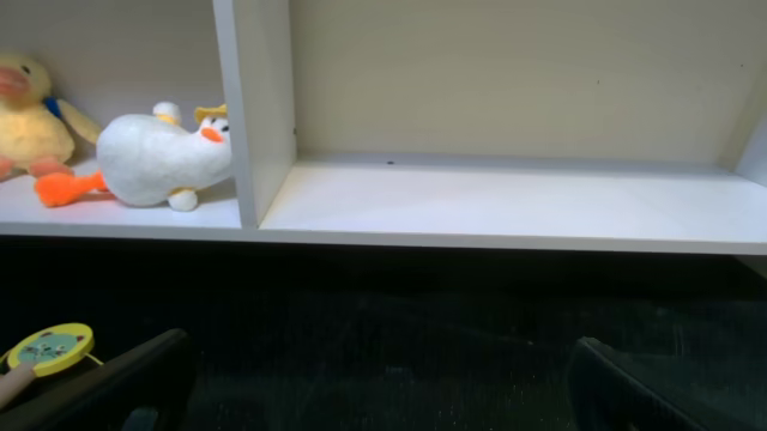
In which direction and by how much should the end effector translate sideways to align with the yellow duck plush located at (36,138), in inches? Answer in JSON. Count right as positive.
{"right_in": -13.4}
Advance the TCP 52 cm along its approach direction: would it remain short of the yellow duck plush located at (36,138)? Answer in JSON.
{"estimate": false}
